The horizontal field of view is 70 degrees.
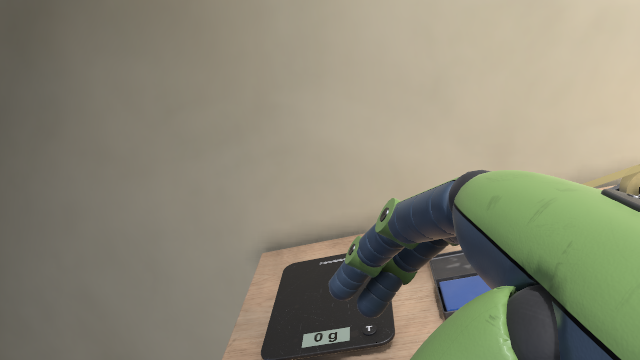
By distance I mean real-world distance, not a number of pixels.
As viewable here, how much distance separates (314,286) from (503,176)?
0.59 m

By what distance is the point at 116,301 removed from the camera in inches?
37.05

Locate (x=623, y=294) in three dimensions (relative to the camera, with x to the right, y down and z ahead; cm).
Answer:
(4.0, 1.5, 6.1)

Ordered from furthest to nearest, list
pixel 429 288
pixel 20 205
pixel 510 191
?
pixel 20 205 → pixel 429 288 → pixel 510 191

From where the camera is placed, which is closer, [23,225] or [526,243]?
[526,243]

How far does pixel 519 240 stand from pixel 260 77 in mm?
699

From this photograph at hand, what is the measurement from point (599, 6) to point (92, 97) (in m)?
0.81

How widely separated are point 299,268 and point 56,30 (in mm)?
554

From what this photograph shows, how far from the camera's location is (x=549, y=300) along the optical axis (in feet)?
0.24

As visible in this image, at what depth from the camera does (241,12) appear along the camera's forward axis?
71.3 centimetres

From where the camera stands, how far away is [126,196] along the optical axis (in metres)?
0.85

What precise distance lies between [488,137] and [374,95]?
20.1 centimetres

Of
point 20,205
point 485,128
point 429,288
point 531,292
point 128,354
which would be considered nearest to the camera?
point 531,292

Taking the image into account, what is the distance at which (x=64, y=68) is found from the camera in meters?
0.77

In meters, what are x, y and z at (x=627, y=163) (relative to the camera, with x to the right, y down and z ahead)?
(0.506, -0.027, 0.752)

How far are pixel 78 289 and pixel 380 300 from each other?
2.978 ft

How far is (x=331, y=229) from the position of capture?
84.0 centimetres

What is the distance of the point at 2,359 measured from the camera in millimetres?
1027

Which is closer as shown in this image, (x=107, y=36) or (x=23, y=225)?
(x=107, y=36)

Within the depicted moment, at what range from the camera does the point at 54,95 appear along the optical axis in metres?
0.79

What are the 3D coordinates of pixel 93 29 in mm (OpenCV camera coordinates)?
(-367, -244, 740)

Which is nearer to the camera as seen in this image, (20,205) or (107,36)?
(107,36)

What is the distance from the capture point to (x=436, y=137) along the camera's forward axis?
761 mm
